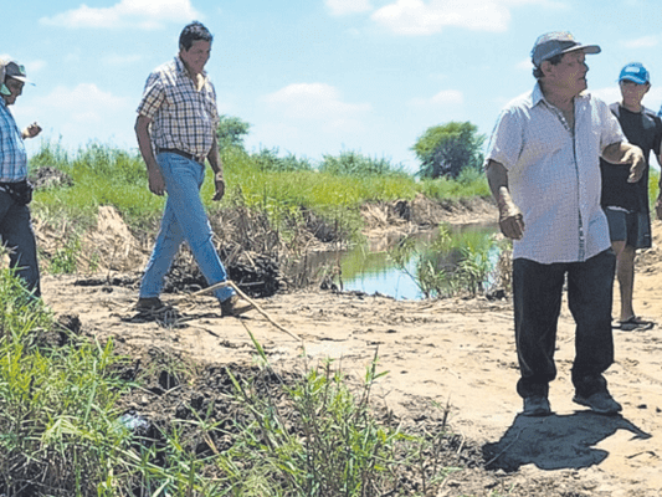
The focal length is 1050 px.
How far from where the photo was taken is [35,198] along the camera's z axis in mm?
14814

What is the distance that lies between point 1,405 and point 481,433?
195cm

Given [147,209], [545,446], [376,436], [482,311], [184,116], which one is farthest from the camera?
[147,209]

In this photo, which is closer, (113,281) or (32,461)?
(32,461)

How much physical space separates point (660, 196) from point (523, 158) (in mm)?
695

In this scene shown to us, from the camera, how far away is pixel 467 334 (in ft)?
21.5

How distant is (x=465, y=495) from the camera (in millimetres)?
3734

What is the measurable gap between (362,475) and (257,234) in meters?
6.66

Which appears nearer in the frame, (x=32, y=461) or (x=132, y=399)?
(x=32, y=461)

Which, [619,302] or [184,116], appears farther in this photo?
[619,302]

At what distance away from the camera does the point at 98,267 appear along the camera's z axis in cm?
1122

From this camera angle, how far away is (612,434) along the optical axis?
169 inches

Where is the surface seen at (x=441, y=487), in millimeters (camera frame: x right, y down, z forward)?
(411, 889, 3871)

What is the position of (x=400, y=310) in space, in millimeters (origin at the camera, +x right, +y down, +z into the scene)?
(510, 454, 7701)

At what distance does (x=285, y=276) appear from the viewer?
9.23m

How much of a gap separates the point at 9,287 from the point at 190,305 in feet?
10.8

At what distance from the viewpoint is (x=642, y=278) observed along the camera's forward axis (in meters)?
9.93

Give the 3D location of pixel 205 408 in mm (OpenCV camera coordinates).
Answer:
(-526, 669, 4359)

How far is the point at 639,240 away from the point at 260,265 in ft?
10.3

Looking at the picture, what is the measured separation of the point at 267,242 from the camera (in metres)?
9.93

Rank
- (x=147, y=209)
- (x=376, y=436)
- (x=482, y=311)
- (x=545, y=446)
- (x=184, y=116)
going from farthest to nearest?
(x=147, y=209)
(x=482, y=311)
(x=184, y=116)
(x=545, y=446)
(x=376, y=436)

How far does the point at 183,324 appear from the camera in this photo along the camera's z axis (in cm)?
643

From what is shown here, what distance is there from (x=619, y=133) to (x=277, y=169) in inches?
817
